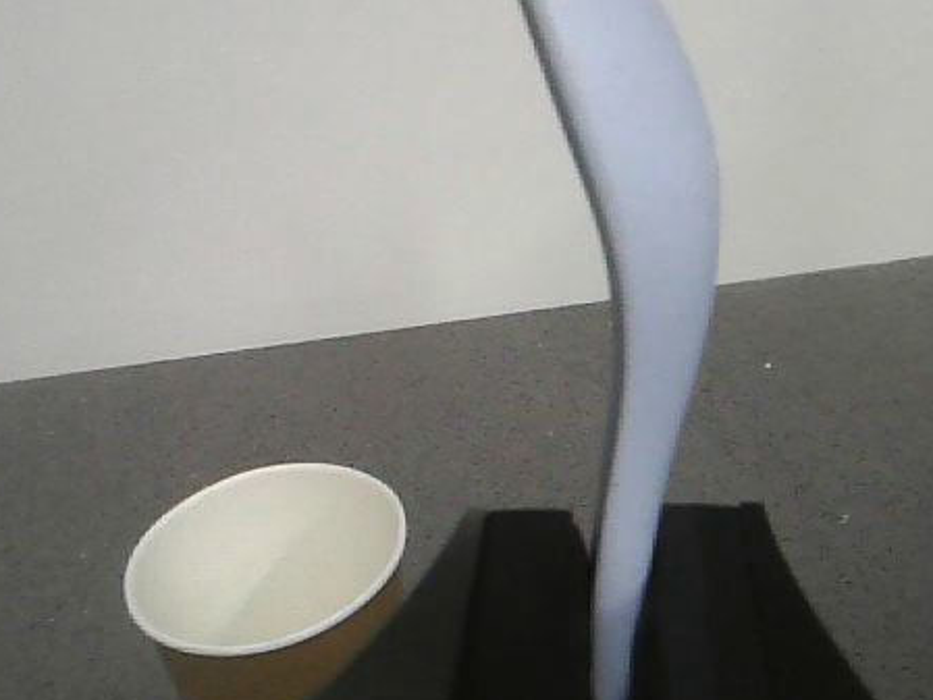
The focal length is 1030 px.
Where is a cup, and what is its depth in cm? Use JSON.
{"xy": [258, 582], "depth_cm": 38.3}
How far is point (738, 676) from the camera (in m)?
0.090
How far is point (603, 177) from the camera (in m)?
0.092
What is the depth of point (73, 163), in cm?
62.6
